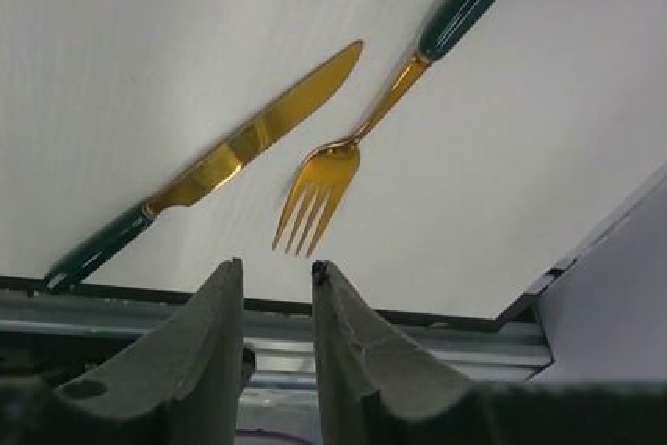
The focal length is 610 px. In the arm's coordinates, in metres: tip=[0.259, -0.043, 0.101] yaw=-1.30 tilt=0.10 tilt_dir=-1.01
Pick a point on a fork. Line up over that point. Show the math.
Fork: pixel (409, 80)
Spot straight below the gripper: (253, 46)
Error right in the image ≈ 0.055 m
Error up in the image ≈ -0.014 m
Image right, in the arm's axes = (cos(yaw), sin(yaw)) = (cos(-1.30), sin(-1.30)) = (0.267, -0.964)
Image up, in the arm's axes = (-sin(yaw), cos(yaw)) = (0.964, 0.267)
Move = error right · image right + error up · image up = 0.055 · (0.267, -0.964) + (-0.014) · (0.964, 0.267) = (0.001, -0.057) m
Target = tip + move = (0.259, -0.043) + (0.001, -0.057) = (0.260, -0.100) m
Length of the move = √(0.001² + (-0.057)²) = 0.057 m
Lined up before the move (within 0.02 m)? 0.057 ≥ 0.02, so no
